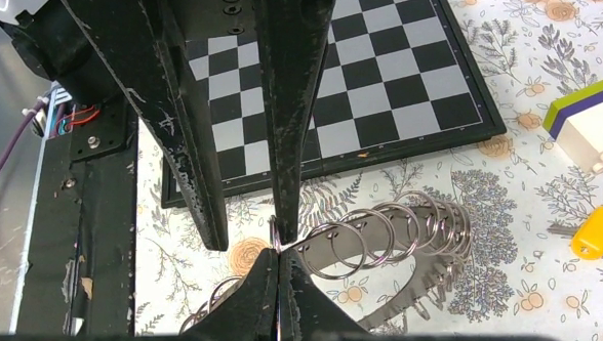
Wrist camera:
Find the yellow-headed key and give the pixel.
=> (599,231)
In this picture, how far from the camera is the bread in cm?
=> No bread in view, so I can't say.
